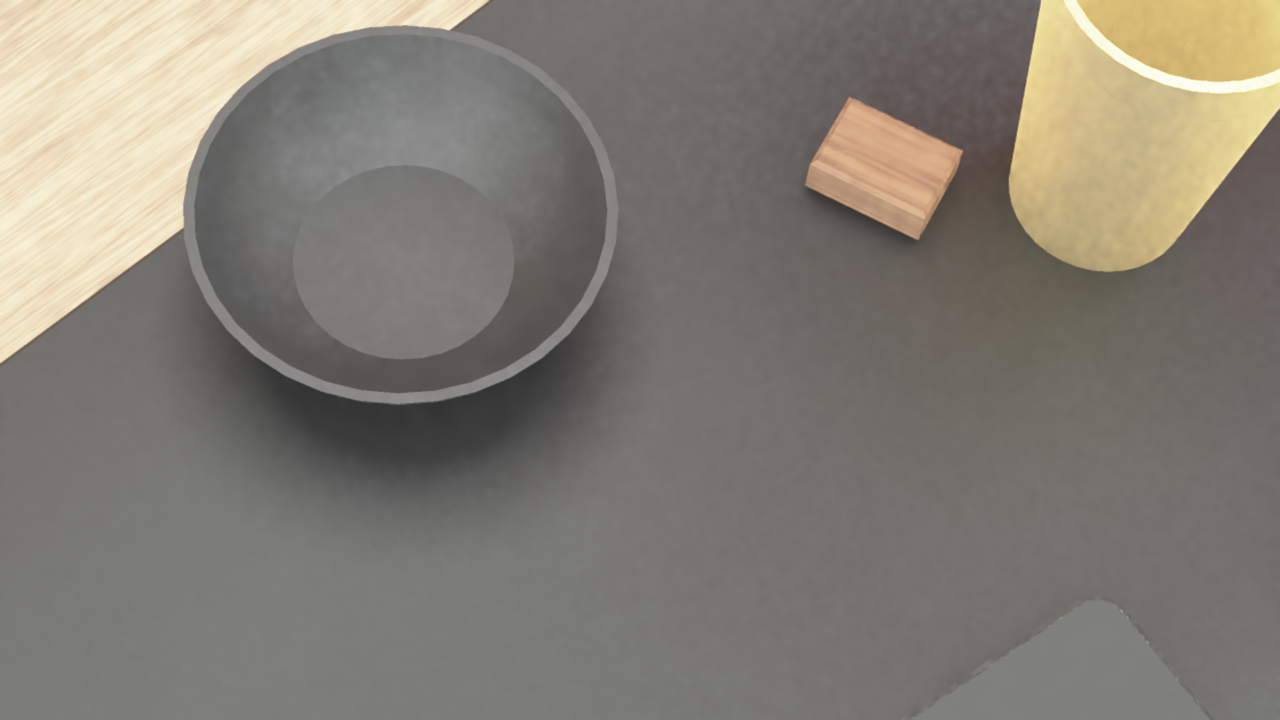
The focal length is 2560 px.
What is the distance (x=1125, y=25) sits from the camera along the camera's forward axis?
717mm

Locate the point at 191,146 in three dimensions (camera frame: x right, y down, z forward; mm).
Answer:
(-199, -95, 1133)

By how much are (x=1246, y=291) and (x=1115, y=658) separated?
4.94 inches

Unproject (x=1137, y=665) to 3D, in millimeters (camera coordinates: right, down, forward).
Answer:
(131, 80, 673)

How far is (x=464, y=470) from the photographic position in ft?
2.28

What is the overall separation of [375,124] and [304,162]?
0.02m

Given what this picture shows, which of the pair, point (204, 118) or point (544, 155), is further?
point (204, 118)

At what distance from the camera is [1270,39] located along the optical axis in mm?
683

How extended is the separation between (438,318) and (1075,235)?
0.590 ft

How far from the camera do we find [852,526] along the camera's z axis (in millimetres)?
694

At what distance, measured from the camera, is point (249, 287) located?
698mm

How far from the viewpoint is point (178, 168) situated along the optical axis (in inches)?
44.82

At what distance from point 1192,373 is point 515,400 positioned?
0.627 ft

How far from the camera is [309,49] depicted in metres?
0.71

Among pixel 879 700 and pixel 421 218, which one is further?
pixel 421 218

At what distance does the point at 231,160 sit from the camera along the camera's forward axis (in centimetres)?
70.3

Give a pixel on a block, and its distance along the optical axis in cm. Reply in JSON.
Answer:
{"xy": [883, 168], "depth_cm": 72.7}
